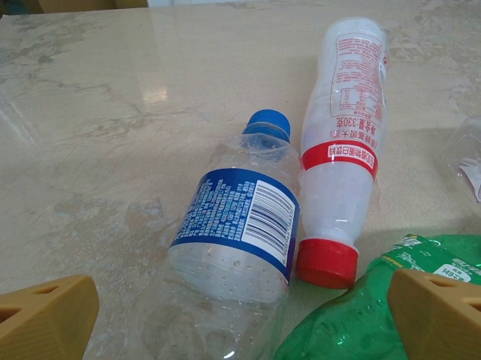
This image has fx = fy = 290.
[request] Is the robot hand farther right than the green bottle at (353, 328)? (Y/N)
[reply] N
[request] For avoiding the red cap at (326, 262), which lateral direction is correct for the gripper?
[reply] Left
[request] If the robot picked up the green bottle at (353, 328) and carried it over to the red cap at (326, 262), would it move up or down in the image?
[reply] Up
[request] I need the red cap at (326, 262) at the blue-capped bottle at (221, 290). Do I move it left or right in the picture?
[reply] Left
